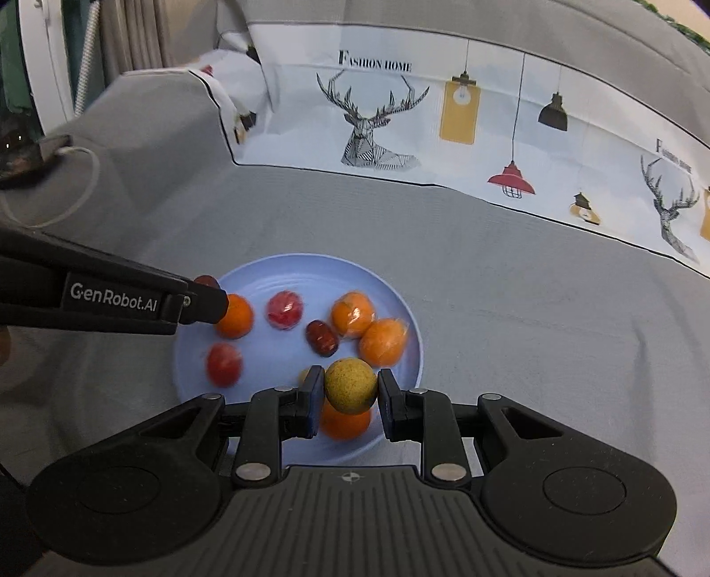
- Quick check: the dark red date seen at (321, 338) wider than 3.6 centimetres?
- no
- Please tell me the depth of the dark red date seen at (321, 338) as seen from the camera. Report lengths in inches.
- approximately 10.5 inches
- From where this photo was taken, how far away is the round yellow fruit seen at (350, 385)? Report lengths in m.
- approximately 0.127 metres
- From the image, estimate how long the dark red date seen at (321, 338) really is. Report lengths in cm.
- approximately 3.3 centimetres
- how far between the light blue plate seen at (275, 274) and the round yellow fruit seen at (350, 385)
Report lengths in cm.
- approximately 21.0 centimetres
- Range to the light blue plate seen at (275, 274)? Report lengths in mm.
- approximately 316 millimetres
